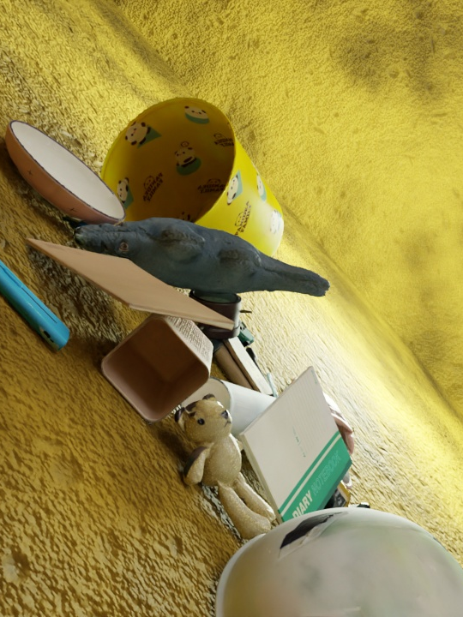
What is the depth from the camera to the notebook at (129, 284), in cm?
86.7
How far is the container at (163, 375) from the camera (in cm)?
86.4
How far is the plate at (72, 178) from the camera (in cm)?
104.2
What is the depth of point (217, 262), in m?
1.018
